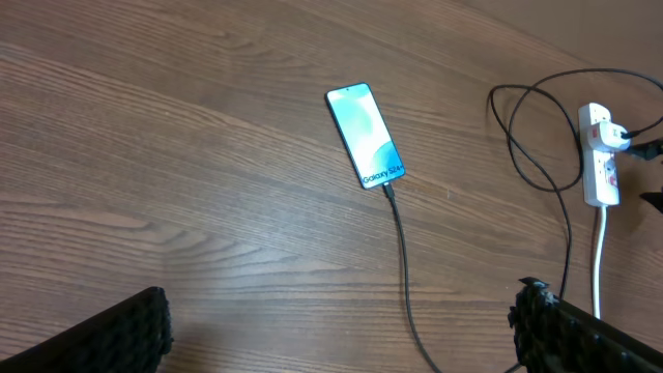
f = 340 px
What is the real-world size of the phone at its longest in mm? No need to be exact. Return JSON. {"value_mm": 155}
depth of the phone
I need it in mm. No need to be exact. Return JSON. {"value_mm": 505}
